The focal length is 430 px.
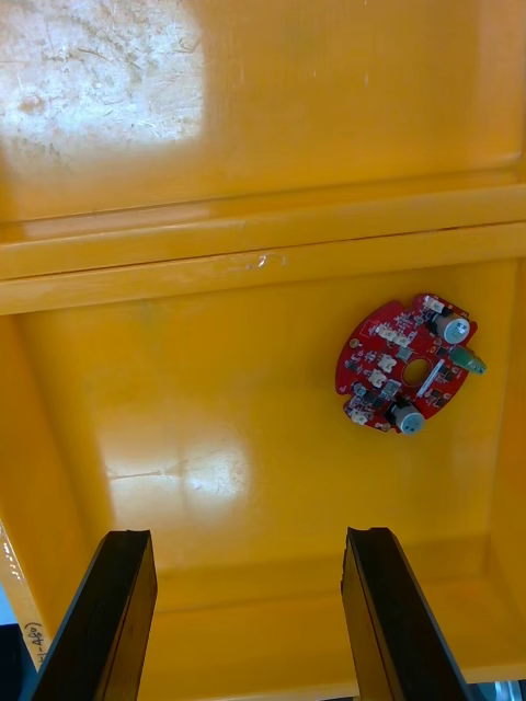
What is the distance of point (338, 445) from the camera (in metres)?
0.292

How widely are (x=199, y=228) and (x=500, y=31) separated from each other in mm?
184

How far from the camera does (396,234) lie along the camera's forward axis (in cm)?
18.2

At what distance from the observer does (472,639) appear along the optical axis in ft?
0.992

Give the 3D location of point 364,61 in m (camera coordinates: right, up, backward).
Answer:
(0.056, 0.140, -0.215)

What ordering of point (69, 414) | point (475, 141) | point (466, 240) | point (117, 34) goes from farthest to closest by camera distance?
1. point (69, 414)
2. point (475, 141)
3. point (117, 34)
4. point (466, 240)

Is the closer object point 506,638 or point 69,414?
point 69,414

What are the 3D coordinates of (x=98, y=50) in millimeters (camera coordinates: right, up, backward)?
(-76, 142, -208)

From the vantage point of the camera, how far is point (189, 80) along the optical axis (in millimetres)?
215

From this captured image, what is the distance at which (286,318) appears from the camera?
0.848 feet

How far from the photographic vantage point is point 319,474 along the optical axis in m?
0.300

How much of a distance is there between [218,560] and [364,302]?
222 millimetres

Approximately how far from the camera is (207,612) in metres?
0.338

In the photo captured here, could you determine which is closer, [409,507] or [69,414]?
[69,414]

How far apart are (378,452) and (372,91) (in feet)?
0.725

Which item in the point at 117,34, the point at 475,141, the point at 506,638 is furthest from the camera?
the point at 506,638

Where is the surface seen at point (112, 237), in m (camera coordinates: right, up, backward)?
(-0.058, 0.043, -0.179)

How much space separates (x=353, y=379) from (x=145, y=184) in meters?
0.163

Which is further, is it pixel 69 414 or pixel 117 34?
pixel 69 414

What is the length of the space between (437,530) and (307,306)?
20.8 centimetres

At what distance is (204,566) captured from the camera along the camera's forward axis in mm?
328

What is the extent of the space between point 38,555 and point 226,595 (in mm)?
152

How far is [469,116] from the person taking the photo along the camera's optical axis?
22.5 centimetres
